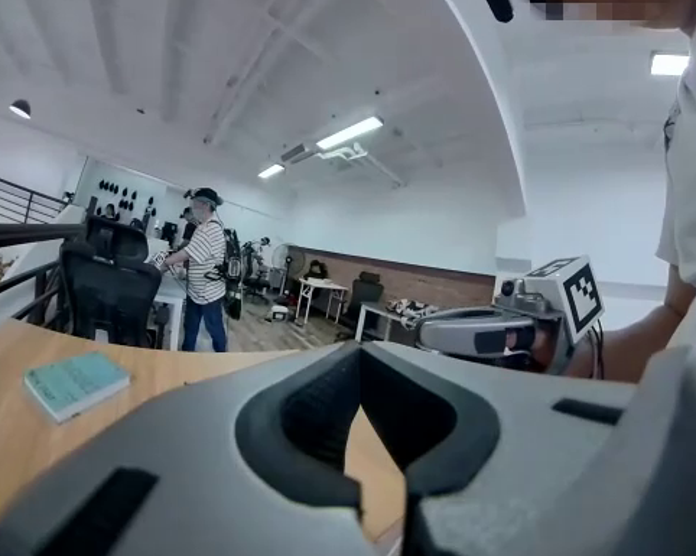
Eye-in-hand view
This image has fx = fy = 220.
Estimate the distance from the camera to the striped shirt at x=199, y=283.
163 centimeters
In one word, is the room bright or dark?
Bright
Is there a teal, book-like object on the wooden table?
Yes, on the left side.
Need the closer of the surface at x=431, y=85 and the surface at x=286, y=163 to the camera.
The surface at x=431, y=85
I need to know if the surface at x=289, y=87 is closer than 360 centimeters to the camera.
Yep
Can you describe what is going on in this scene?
A gray gripper with dark inner pads is held over a wooden table, with a second device carrying a black-and-white marker to the right. Behind it is a bright room with white walls, desks, office chairs and a standing fan. A person in a cap stands at a table on the left.
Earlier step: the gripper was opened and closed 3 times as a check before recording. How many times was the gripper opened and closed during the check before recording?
The gripper was opened and closed 3 times.
